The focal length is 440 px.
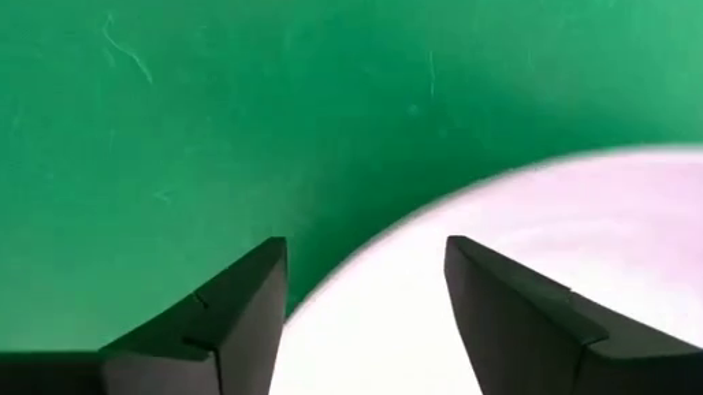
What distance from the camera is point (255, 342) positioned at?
0.075 metres

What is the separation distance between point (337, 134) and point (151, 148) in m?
0.060

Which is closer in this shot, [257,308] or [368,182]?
[257,308]

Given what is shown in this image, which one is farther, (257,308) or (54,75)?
(54,75)

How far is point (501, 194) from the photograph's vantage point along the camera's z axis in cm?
14.0

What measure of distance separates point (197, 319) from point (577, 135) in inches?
4.86

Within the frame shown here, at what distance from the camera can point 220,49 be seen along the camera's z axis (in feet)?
0.426

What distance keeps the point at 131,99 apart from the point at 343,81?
67 mm

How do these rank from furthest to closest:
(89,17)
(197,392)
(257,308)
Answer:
(89,17) → (257,308) → (197,392)

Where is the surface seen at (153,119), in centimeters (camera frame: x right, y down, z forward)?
(-6.2, -2.5, 13.7)

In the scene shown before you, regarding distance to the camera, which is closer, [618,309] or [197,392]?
[197,392]

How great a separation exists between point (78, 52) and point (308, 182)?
8.1 cm

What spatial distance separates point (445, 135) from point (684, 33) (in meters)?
0.070

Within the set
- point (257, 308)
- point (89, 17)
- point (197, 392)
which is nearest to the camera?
point (197, 392)

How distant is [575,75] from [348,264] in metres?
0.090

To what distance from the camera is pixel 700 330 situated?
16.0 centimetres

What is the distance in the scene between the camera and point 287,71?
133 millimetres

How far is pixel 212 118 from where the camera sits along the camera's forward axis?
137mm

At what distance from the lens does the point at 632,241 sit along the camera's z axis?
0.484ft

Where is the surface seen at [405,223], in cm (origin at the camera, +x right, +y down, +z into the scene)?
(1.8, 0.8, 14.6)

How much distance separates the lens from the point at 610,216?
0.472 ft

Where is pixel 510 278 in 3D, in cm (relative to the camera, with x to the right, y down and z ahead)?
(2.9, 1.5, 8.3)

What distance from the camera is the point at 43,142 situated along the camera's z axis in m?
0.141
